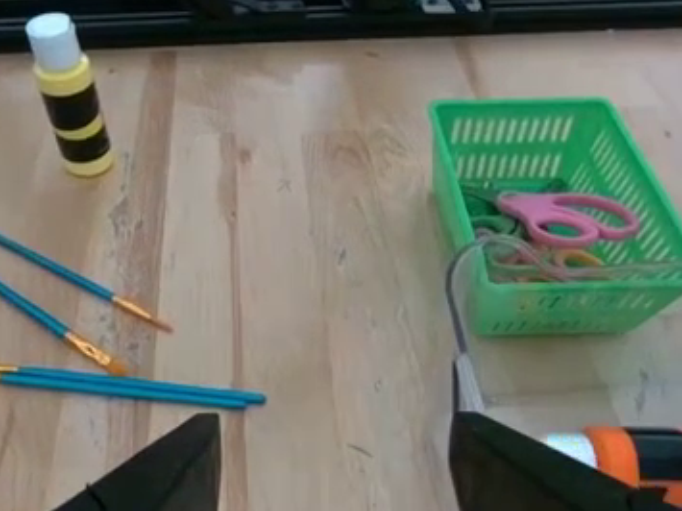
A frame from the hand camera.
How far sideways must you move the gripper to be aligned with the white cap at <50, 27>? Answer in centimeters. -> 14.0 cm to the left.
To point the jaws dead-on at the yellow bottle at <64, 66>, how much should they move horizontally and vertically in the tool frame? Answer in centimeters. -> 13.6 cm to the left and 7.3 cm up.
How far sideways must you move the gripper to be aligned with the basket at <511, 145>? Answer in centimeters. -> 14.1 cm to the right.
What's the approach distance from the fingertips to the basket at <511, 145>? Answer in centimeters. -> About 31.7 cm.
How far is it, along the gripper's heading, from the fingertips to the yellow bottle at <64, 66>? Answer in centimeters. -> About 30.2 cm.
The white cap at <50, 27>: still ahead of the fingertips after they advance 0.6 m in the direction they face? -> No.
